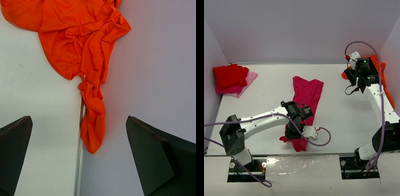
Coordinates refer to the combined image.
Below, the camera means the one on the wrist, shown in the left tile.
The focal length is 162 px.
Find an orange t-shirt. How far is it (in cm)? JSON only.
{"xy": [71, 36], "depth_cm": 41.5}
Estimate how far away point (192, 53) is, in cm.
31.1
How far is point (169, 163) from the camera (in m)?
0.076
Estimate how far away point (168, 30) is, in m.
0.352
